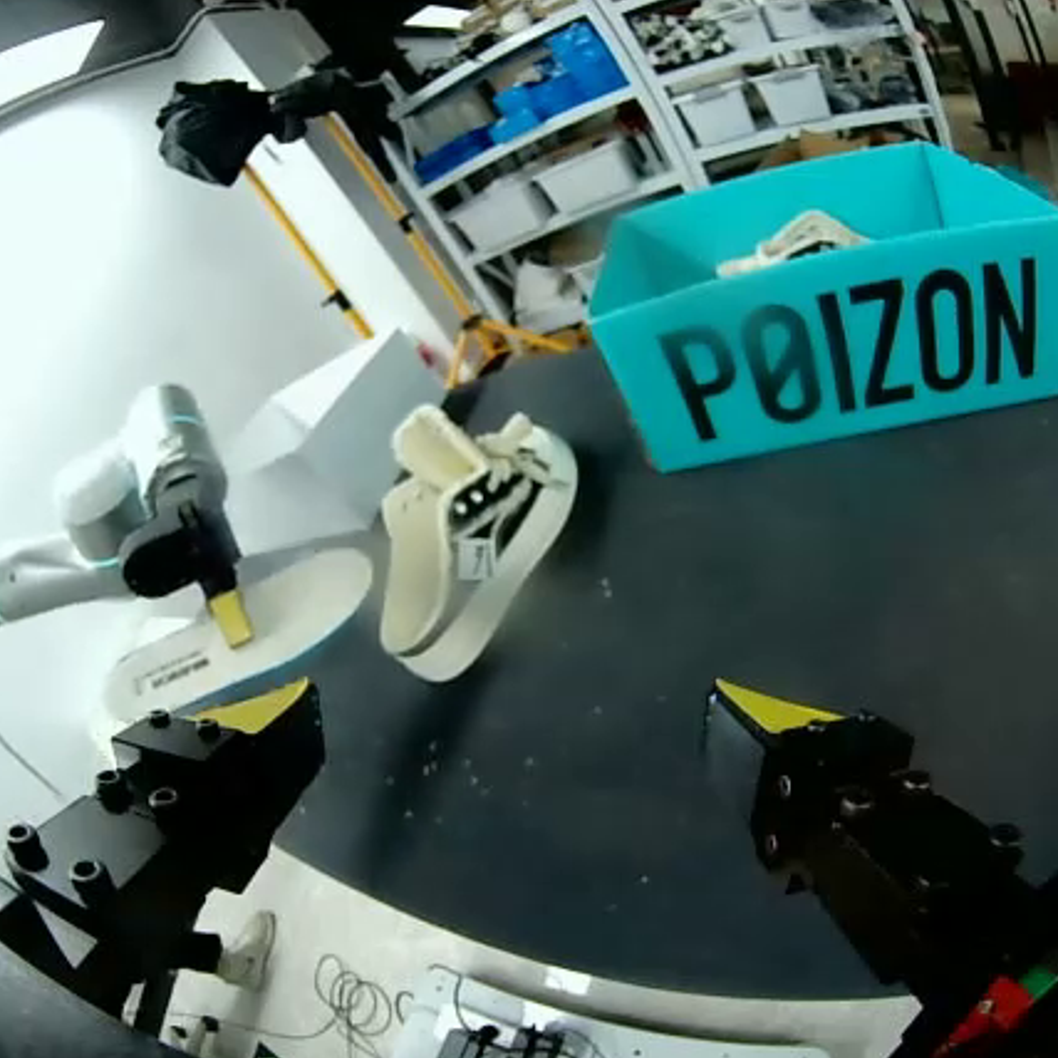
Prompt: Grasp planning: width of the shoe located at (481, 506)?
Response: roughly 5.1 in

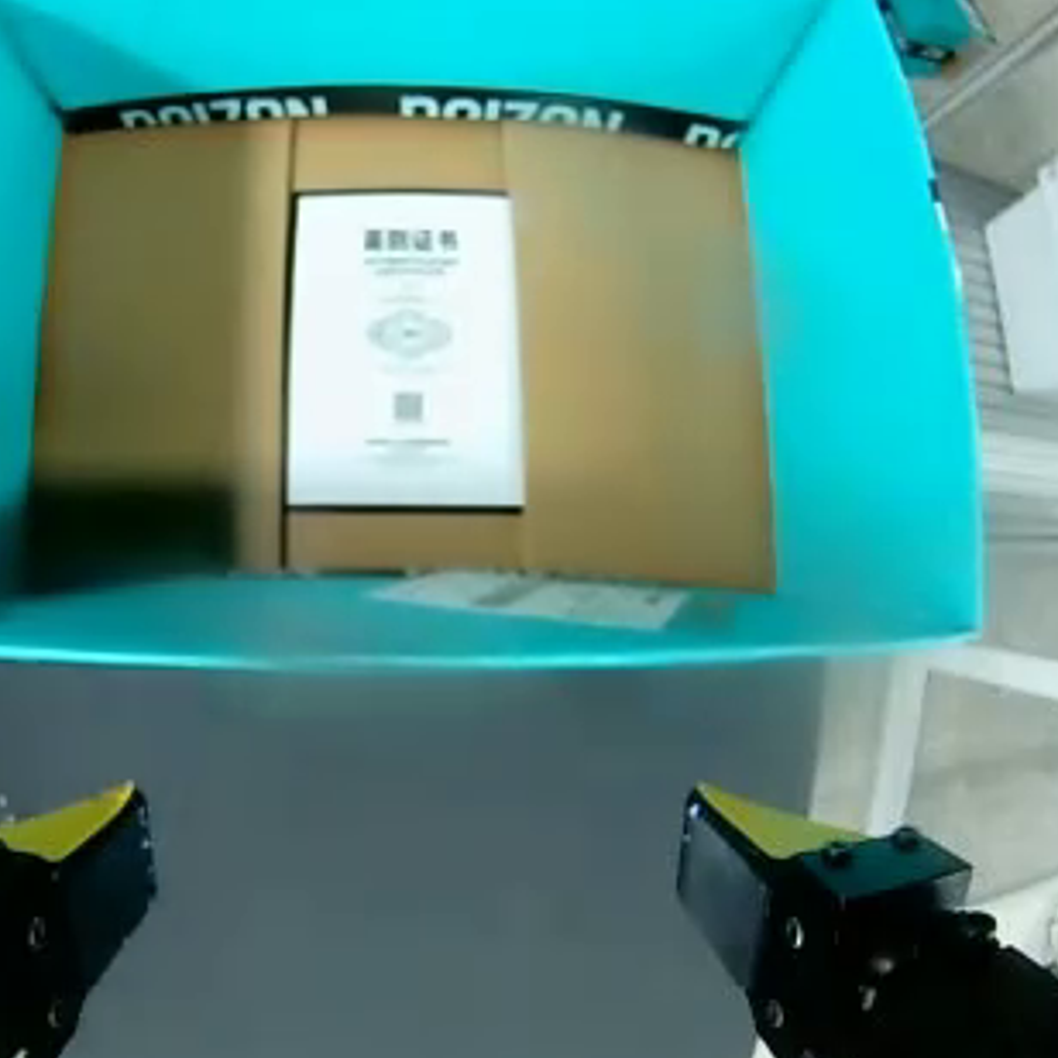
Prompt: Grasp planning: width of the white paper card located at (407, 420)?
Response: roughly 4.4 in

